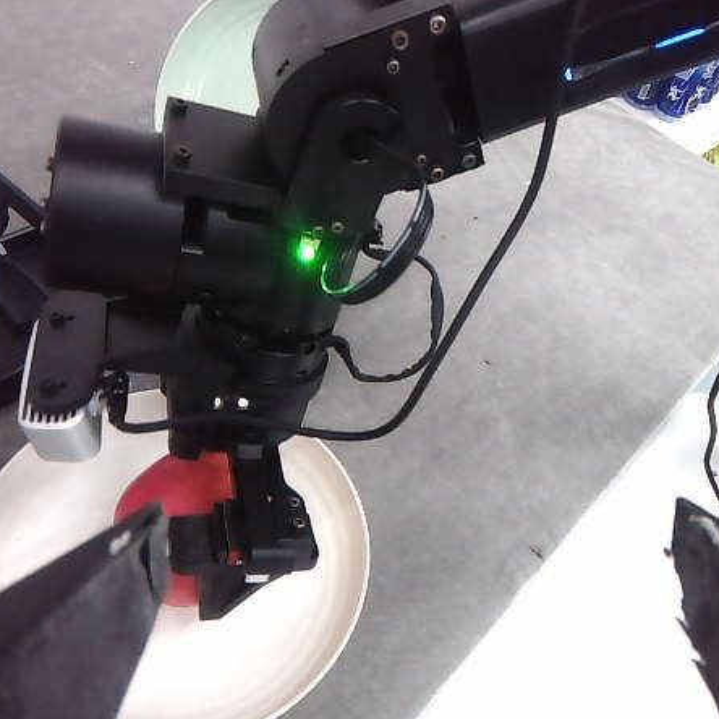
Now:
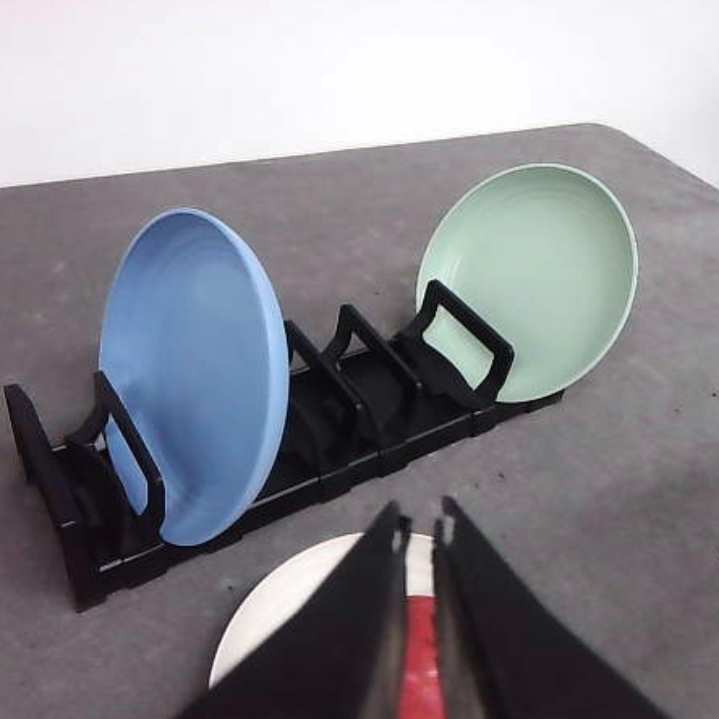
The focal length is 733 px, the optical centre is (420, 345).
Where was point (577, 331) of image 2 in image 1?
hidden
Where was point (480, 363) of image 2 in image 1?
hidden
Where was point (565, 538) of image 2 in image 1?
[343, 371]
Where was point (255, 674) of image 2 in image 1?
on the gripper
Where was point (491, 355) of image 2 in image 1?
hidden
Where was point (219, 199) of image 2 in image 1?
out of view
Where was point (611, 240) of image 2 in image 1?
hidden
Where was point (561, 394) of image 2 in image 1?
hidden
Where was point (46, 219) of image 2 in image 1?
out of view
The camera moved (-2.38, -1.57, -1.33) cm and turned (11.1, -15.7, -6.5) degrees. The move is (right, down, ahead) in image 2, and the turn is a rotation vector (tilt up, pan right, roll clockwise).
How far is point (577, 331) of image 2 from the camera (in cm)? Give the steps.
Same point in image 1: hidden, so can't triangulate
Depth ≈ 58.2 cm
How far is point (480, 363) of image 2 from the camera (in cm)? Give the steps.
Same point in image 1: hidden, so can't triangulate
Depth ≈ 60.3 cm
